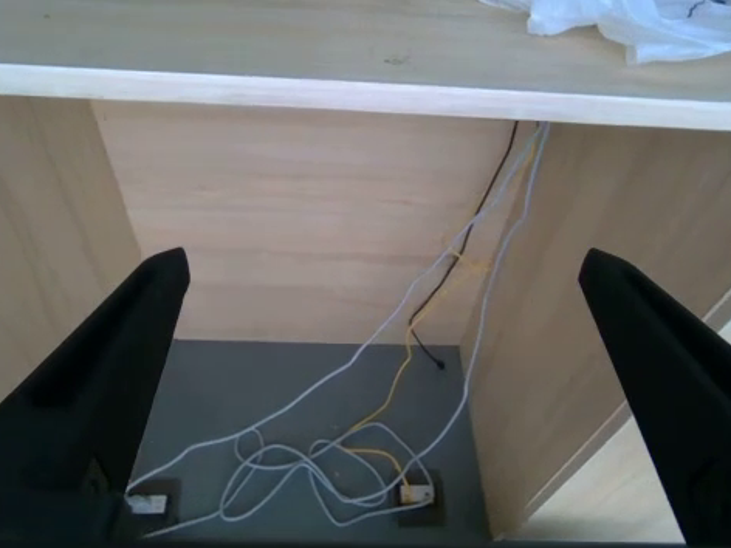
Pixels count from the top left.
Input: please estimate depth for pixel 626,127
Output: about 653 mm
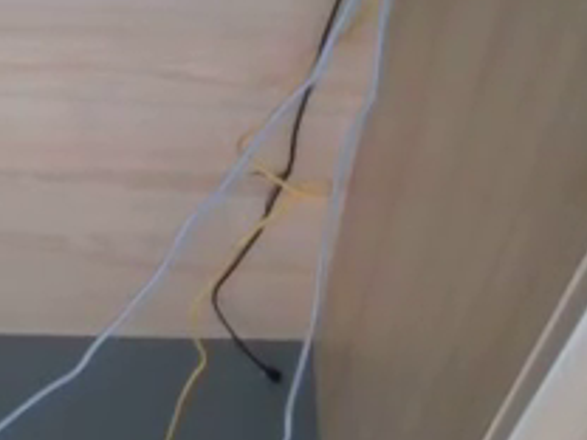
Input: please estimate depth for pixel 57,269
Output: about 1187 mm
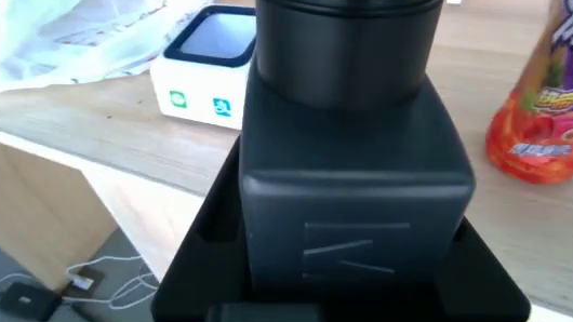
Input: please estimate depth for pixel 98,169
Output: about 310 mm
